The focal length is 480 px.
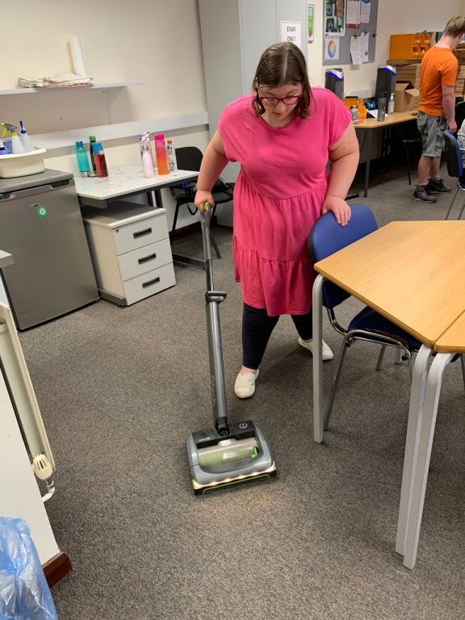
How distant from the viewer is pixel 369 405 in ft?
6.59

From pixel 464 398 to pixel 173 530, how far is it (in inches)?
51.6

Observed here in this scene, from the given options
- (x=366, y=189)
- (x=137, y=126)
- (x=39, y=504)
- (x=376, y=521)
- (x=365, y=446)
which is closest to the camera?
(x=39, y=504)

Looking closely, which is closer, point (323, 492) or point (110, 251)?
point (323, 492)

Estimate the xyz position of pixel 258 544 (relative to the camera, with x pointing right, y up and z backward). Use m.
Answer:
(0.08, -0.72, -1.46)

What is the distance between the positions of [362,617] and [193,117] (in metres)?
3.69

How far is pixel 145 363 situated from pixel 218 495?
95 centimetres

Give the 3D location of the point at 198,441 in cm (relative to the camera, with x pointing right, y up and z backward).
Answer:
(-12, -47, -169)

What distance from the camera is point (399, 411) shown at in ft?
6.45

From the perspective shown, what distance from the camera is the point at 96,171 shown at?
323 cm

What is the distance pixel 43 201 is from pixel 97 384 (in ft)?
3.68

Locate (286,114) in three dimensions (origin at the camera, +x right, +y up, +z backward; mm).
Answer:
(169, 617, -1497)

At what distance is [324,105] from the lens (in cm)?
157

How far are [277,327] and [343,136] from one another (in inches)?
49.0

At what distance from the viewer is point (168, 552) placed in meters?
1.46

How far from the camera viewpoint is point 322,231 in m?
1.64

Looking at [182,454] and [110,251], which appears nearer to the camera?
[182,454]

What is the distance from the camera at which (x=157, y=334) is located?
2.69 meters

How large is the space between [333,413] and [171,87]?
9.78 ft

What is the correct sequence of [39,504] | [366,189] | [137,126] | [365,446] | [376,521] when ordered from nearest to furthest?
[39,504] < [376,521] < [365,446] < [137,126] < [366,189]

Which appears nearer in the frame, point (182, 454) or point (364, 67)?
point (182, 454)

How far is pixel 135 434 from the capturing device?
76.8 inches

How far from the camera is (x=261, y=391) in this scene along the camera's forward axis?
7.04 feet
